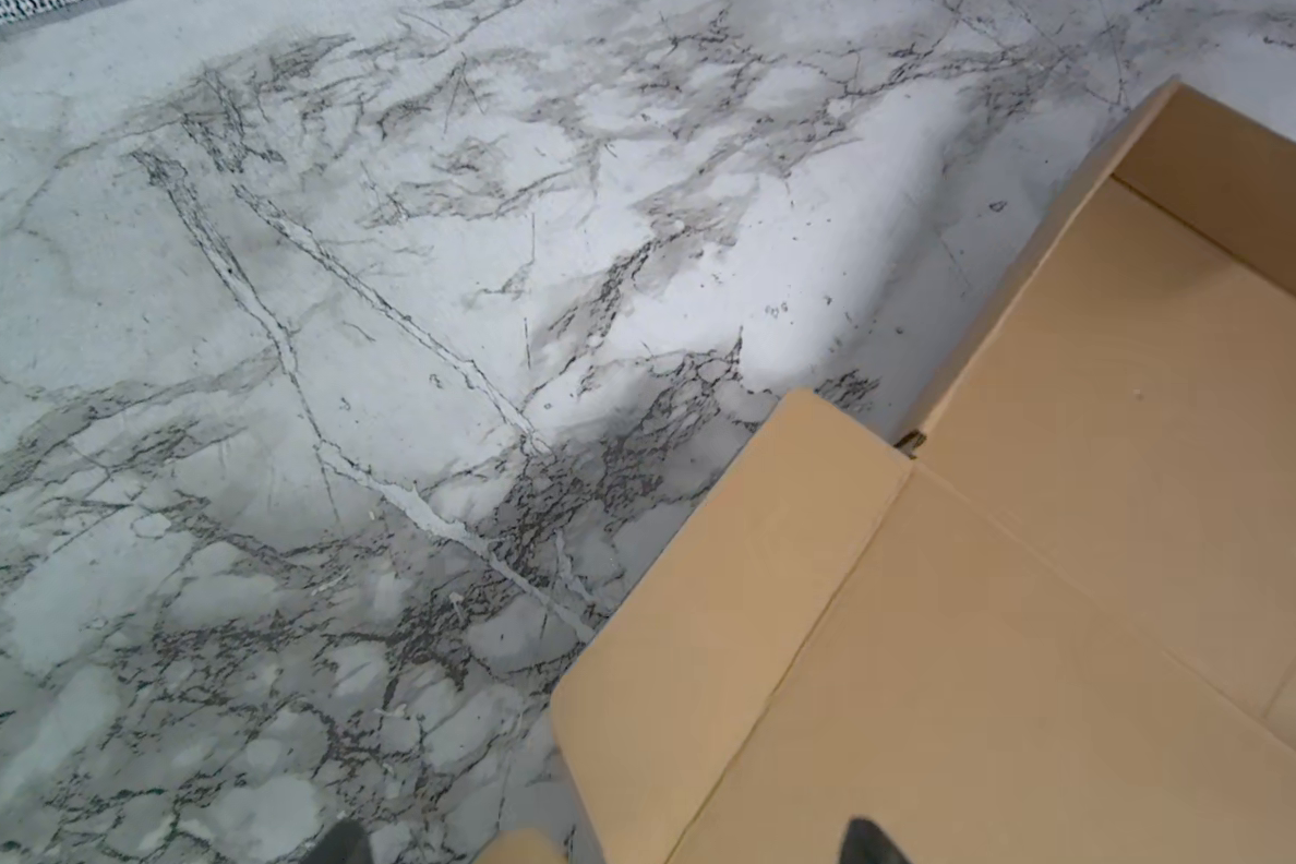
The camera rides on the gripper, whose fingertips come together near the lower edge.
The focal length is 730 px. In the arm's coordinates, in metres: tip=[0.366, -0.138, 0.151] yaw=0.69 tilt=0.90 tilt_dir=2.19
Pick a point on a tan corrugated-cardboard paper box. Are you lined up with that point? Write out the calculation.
Tan corrugated-cardboard paper box: pixel (1030, 644)
Where the gripper would land if lowered straight down: (553, 822)
Error right in the image ≈ 0.149 m
Error up in the image ≈ 0.047 m
Image right, in the arm's axes = (cos(yaw), sin(yaw)) = (cos(0.69), sin(0.69)) = (0.771, 0.637)
Image up, in the arm's axes = (-sin(yaw), cos(yaw)) = (-0.637, 0.771)
Move = error right * image right + error up * image up = 0.149 * (0.771, 0.637) + 0.047 * (-0.637, 0.771) = (0.085, 0.131) m
Goal = tip + move = (0.366, -0.138) + (0.085, 0.131) = (0.451, -0.007) m
Distance to move = sqrt(0.085^2 + 0.131^2) = 0.156 m
Lined up (within 0.02 m)? 0.156 >= 0.02, so no
